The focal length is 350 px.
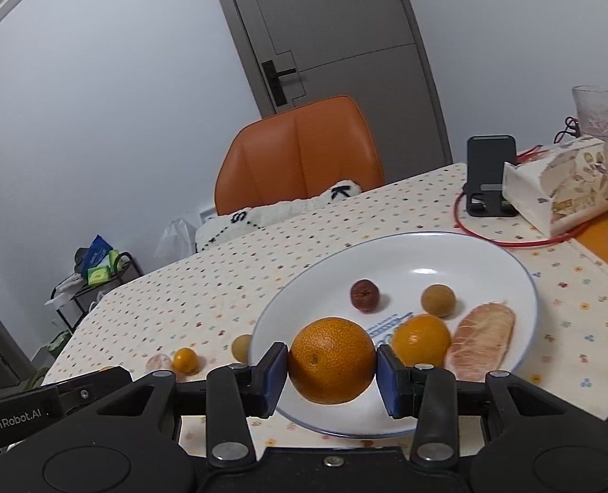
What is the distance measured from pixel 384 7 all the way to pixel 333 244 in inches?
62.38

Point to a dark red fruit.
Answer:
(364,294)

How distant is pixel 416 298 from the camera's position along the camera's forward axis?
27.6cm

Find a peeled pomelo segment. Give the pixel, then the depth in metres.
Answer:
(480, 340), 0.184 metres

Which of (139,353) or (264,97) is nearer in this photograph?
(139,353)

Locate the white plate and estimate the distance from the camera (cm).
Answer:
(501, 258), 23.2 cm

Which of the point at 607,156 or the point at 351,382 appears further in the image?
the point at 607,156

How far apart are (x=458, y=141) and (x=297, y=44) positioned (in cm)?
92.2

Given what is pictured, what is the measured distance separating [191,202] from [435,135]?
1.347 metres

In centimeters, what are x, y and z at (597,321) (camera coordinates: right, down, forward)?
(20.7, 5.0, 17.9)

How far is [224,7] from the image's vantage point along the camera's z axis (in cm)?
138.5

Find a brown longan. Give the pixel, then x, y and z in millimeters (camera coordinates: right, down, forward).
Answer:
(438, 300), at (98, 39, 239)

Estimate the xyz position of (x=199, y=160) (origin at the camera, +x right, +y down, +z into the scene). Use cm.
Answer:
(-54.3, -44.9, 172.3)

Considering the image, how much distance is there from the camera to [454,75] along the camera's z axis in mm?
1326

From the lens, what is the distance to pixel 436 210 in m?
0.422

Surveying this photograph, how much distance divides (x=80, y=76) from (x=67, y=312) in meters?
1.439

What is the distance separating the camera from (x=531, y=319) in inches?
6.77

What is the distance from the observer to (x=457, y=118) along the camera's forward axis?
1.478 m

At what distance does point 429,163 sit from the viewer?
1.758 metres

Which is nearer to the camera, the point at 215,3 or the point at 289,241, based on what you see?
the point at 289,241

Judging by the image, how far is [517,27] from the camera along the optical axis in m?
0.760
